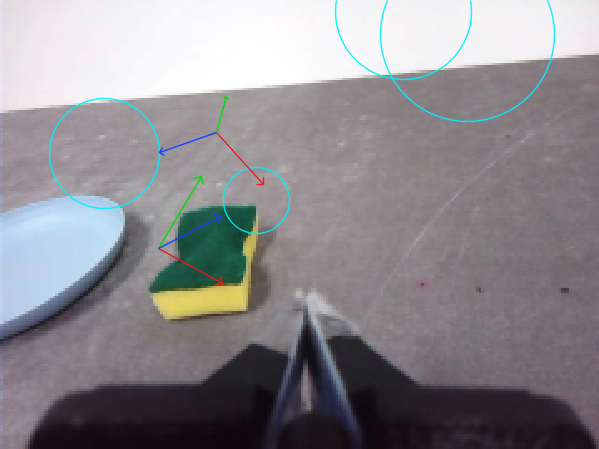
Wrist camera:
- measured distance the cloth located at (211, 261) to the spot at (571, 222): 11.0 in.
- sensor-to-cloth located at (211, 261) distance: 12.0 in.
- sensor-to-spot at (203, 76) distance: 31.4 in.
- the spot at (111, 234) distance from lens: 15.7 in.
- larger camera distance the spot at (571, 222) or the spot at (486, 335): The spot at (571, 222).
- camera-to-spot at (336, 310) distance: 11.6 in.
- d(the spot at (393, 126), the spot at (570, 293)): 12.8 in.
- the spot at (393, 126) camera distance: 21.5 in.
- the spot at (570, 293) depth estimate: 10.9 in.
